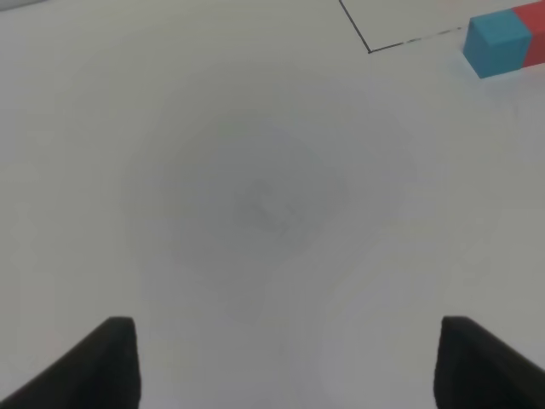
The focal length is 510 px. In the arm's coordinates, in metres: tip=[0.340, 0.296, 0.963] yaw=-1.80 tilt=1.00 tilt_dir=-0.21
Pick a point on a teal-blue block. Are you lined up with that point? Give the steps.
Teal-blue block: pixel (501, 42)
Spot straight below the gripper: below the picture
Error right in the picture: about 0.176 m
Error up in the picture: about 0.301 m
Picture right, in the arm's axes = (cos(yaw), sin(yaw)) = (cos(-1.80), sin(-1.80)) = (-0.227, -0.974)
Picture up, in the arm's axes = (-sin(yaw), cos(yaw)) = (0.974, -0.227)
Move = error right * picture right + error up * picture up = 0.176 * (-0.227, -0.974) + 0.301 * (0.974, -0.227) = (0.253, -0.240) m
Target = tip + move = (0.340, 0.296) + (0.253, -0.240) = (0.593, 0.056) m
Distance to move = sqrt(0.253^2 + (-0.240)^2) = 0.349 m
Lined up (within 0.02 m)? 0.349 >= 0.02, so no
